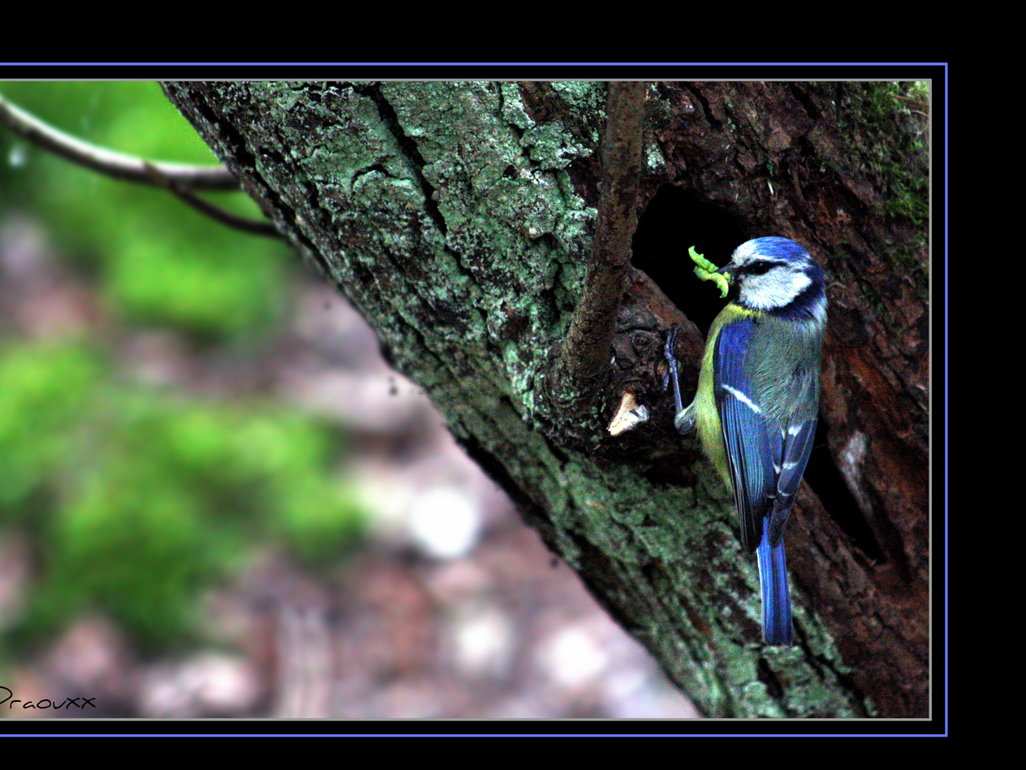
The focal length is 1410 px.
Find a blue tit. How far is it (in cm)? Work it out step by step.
Location: (761, 402)
Edge pixels: (765, 637), (769, 236)
Size in the image = √((769 − 765)² + (637 − 236)²) = 401 px
Physical size ≈ 11.3 cm
Depth = focal length × physical size / size in the image = 1410 × 11.3 / 401 = 39.7 cm
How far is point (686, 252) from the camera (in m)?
0.393
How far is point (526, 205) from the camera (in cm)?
37.8
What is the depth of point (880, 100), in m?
0.393
